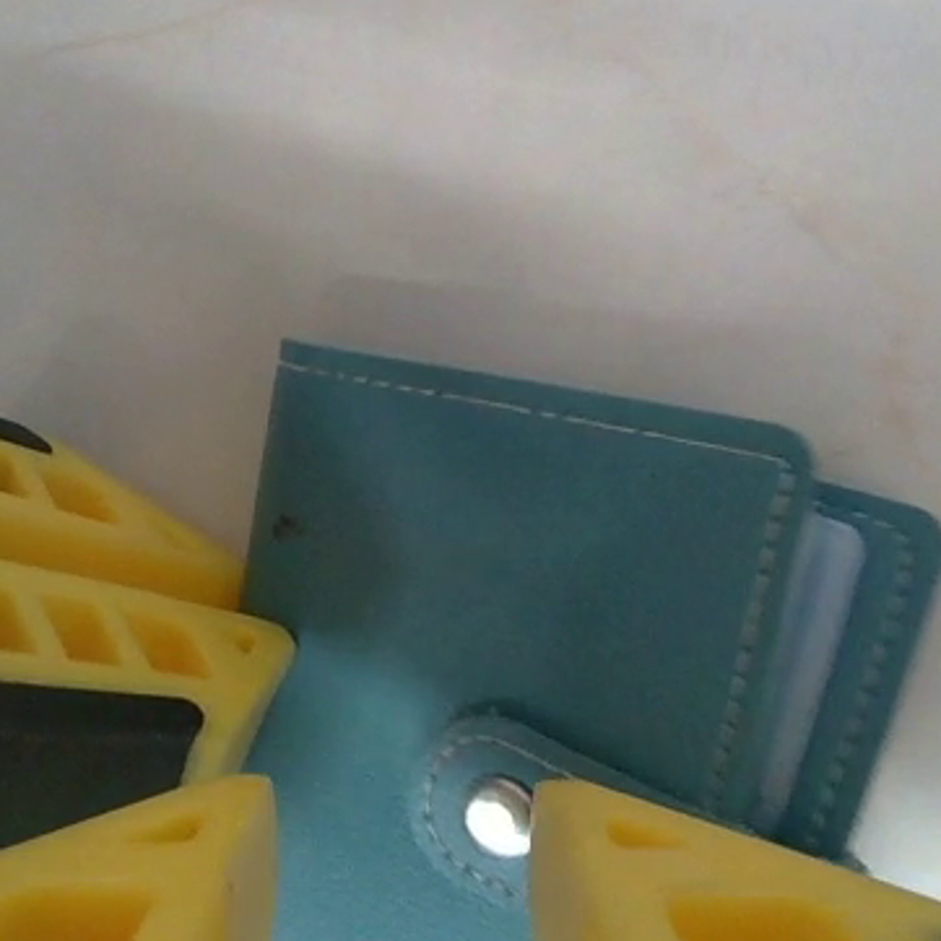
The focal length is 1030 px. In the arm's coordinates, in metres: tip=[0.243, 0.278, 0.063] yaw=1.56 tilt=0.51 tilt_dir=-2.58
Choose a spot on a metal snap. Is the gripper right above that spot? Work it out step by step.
Metal snap: at (492, 817)
Where the gripper would land: (480, 724)
Offset right in the image ≈ 0.001 m
Offset up in the image ≈ -0.012 m
Image right, in the arm's axes = (cos(yaw), sin(yaw)) = (cos(1.56), sin(1.56)) = (0.011, 1.000)
Image up, in the arm's axes = (-sin(yaw), cos(yaw)) = (-1.000, 0.011)
Move = offset right × image right + offset up × image up = 0.001 × (0.011, 1.000) + (-0.012) × (-1.000, 0.011) = (0.012, 0.001) m
New position = tip + move = (0.243, 0.278) + (0.012, 0.001) = (0.255, 0.279) m
Length of the move = √(0.012² + 0.001²) = 0.012 m
Lined up (within 0.02 m)? 0.012 < 0.02, so yes
